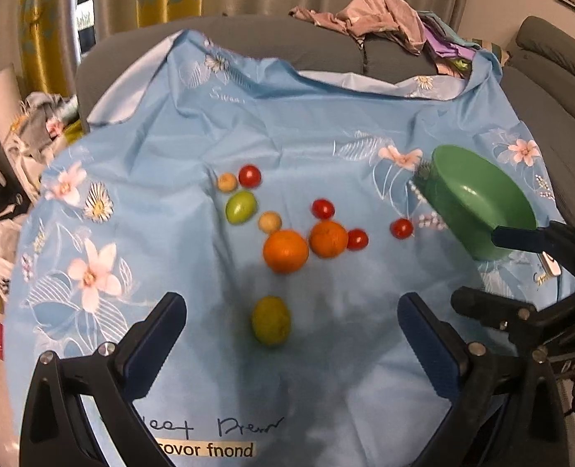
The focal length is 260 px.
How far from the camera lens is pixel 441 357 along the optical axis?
0.067m

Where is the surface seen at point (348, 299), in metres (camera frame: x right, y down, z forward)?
(0.062, 0.069, 0.251)

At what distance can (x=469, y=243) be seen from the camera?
26.8 centimetres

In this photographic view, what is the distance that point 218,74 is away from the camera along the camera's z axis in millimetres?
484

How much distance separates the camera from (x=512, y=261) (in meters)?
0.289

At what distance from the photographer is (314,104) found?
1.767ft

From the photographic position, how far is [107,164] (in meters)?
0.321

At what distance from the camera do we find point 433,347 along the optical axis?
0.241 feet

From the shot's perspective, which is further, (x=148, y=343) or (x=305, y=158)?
(x=305, y=158)

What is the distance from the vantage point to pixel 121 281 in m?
0.233

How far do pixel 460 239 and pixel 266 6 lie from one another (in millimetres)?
1042

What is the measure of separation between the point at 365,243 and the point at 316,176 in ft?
0.447

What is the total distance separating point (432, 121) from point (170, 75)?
0.642 meters

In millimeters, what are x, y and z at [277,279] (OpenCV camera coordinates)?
(-11, 47, 261)

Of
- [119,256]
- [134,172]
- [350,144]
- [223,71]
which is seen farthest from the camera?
[223,71]

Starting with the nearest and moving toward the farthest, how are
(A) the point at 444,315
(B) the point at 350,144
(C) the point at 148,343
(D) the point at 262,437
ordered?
(C) the point at 148,343 → (D) the point at 262,437 → (A) the point at 444,315 → (B) the point at 350,144

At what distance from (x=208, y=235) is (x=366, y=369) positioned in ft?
0.650

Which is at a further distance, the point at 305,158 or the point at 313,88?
the point at 313,88

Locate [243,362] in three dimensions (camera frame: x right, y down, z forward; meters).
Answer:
(-0.035, 0.102, 0.181)

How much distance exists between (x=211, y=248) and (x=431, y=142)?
1.720ft

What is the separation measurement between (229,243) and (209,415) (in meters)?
0.183

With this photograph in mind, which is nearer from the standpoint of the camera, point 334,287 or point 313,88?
point 334,287

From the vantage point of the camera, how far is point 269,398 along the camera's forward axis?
0.527 feet
